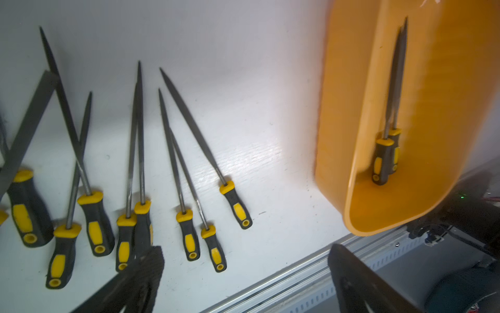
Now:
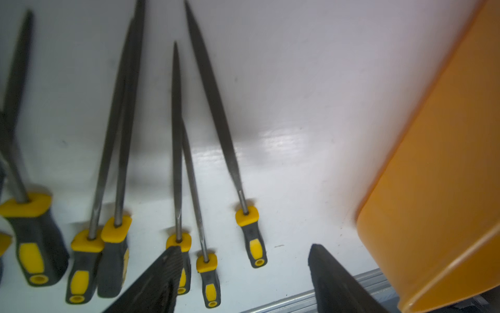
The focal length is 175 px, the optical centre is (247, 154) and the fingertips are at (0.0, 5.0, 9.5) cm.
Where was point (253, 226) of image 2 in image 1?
[233, 194]
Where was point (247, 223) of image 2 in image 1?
[226, 191]
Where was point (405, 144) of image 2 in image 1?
[321, 115]
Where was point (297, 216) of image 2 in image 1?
[267, 184]
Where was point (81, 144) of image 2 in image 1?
[116, 156]
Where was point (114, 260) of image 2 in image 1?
[144, 229]
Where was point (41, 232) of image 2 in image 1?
[99, 214]
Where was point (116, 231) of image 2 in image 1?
[143, 207]
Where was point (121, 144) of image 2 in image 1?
[139, 150]
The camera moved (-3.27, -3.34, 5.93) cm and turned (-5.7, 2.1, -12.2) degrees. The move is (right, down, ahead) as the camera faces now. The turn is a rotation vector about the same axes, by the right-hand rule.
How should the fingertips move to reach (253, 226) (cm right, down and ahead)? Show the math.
Same point in image 1: (233, 194)
Lens distortion: small
With the camera's turn undone = (233, 194) rotated by (5.7, -2.1, 12.2) degrees = (221, 172)
Parallax in y = 172 - 226 = -54 px
Pixels from centre = 172 - 154 = 18 px
Depth = (focal length · move down - pixels from centre · move ahead) / parallax = (175 · (-3.34) - 18 · 5.93) / (-54) = (-584.5 - 106.74) / (-54) = -691.24 / (-54) = 12.8 cm
Right of the camera ≈ 0.5 cm
Down from the camera ≈ 4.9 cm
From the fingertips = (right, down, depth) - fingertips = (0.5, 4.9, 12.8) - (0.0, 5.0, 9.5) = (0.5, -0.1, 3.3) cm
Would the fingertips close on that exact spot? no
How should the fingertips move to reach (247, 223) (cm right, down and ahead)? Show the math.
Same point in image 1: (226, 191)
Lens distortion: small
With the camera's turn undone = (226, 191) rotated by (5.7, -2.1, 12.2) degrees = (214, 168)
Parallax in y = 168 - 223 = -55 px
Pixels from centre = 168 - 154 = 14 px
Depth = (focal length · move down - pixels from centre · move ahead) / parallax = (175 · (-3.34) - 14 · 5.93) / (-55) = (-584.5 - 83.02) / (-55) = -667.52 / (-55) = 12.1 cm
Right of the camera ≈ 0.0 cm
Down from the camera ≈ 4.5 cm
From the fingertips = (right, down, depth) - fingertips = (0.0, 4.5, 12.1) - (0.0, 5.0, 9.5) = (0.0, -0.5, 2.6) cm
Would the fingertips close on that exact spot? no
